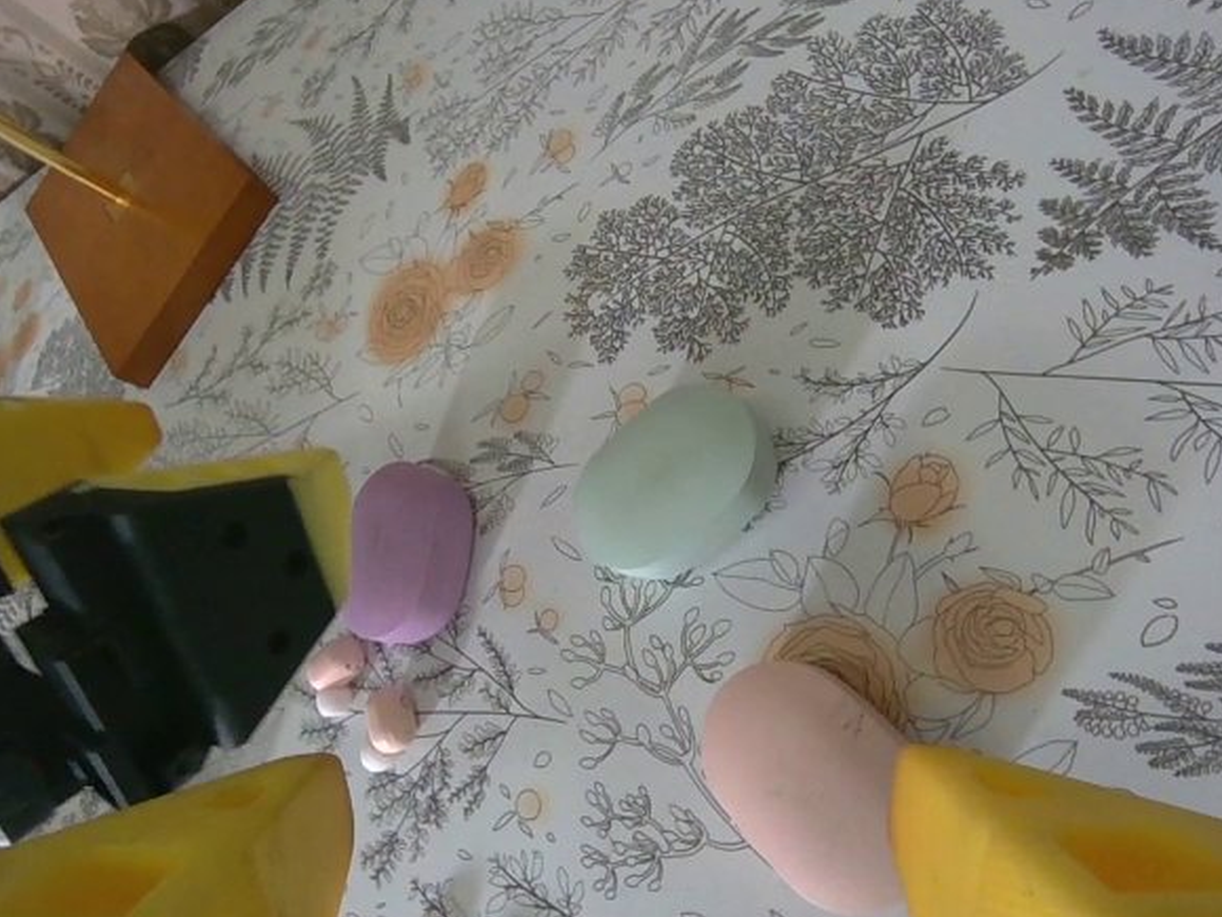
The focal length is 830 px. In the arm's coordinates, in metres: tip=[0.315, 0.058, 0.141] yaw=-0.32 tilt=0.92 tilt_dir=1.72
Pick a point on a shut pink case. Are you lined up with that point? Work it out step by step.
Shut pink case: pixel (816, 783)
Spot straight below the gripper: (860, 784)
Gap right in the image ≈ -0.009 m
Gap up in the image ≈ 0.000 m
Image right, in the arm's axes = (cos(yaw), sin(yaw)) = (cos(-0.32), sin(-0.32)) = (0.949, -0.315)
Image up, in the arm's axes = (-sin(yaw), cos(yaw)) = (0.315, 0.949)
Move = gap right · image right + gap up · image up = -0.009 · (0.949, -0.315) + 0.000 · (0.315, 0.949) = (-0.009, 0.003) m
New position = tip + move = (0.315, 0.058) + (-0.009, 0.003) = (0.306, 0.061) m
Distance to move = √((-0.009)² + 0.003²) = 0.009 m
Lined up (within 0.02 m)? 0.009 < 0.02, so yes
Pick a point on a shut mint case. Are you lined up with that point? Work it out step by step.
Shut mint case: pixel (668, 479)
Spot straight below the gripper: (860, 784)
Gap right in the image ≈ -0.041 m
Gap up in the image ≈ 0.077 m
Image right, in the arm's axes = (cos(yaw), sin(yaw)) = (cos(-0.32), sin(-0.32)) = (0.949, -0.315)
Image up, in the arm's axes = (-sin(yaw), cos(yaw)) = (0.315, 0.949)
Move = gap right · image right + gap up · image up = -0.041 · (0.949, -0.315) + 0.077 · (0.315, 0.949) = (-0.015, 0.086) m
New position = tip + move = (0.315, 0.058) + (-0.015, 0.086) = (0.300, 0.144) m
Distance to move = √((-0.015)² + 0.086²) = 0.087 m
Lined up (within 0.02 m)? 0.087 ≥ 0.02, so no
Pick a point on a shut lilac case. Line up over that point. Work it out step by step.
Shut lilac case: pixel (407, 549)
Spot straight below the gripper: (860, 784)
Gap right in the image ≈ -0.133 m
Gap up in the image ≈ 0.072 m
Image right, in the arm's axes = (cos(yaw), sin(yaw)) = (cos(-0.32), sin(-0.32)) = (0.949, -0.315)
Image up, in the arm's axes = (-sin(yaw), cos(yaw)) = (0.315, 0.949)
Move = gap right · image right + gap up · image up = -0.133 · (0.949, -0.315) + 0.072 · (0.315, 0.949) = (-0.104, 0.110) m
New position = tip + move = (0.315, 0.058) + (-0.104, 0.110) = (0.211, 0.168) m
Distance to move = √((-0.104)² + 0.110²) = 0.151 m
Lined up to begin with (within 0.02 m)? 0.151 ≥ 0.02, so no
